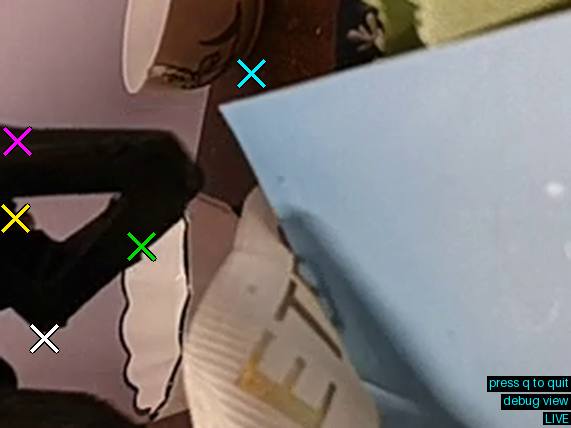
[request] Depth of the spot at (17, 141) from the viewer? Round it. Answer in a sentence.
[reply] The spot at (17, 141) appears at a camera distance of 14 cm.
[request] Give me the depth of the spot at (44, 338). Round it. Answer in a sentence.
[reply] Along the camera's viewing axis, the spot at (44, 338) is 56 cm out.
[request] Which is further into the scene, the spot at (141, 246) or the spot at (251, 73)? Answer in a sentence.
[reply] Comparing the spot at (251, 73) and the spot at (141, 246), the more distant object is the spot at (251, 73).
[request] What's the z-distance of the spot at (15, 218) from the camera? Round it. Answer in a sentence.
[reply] From the lens, the spot at (15, 218) is about 17 cm away.
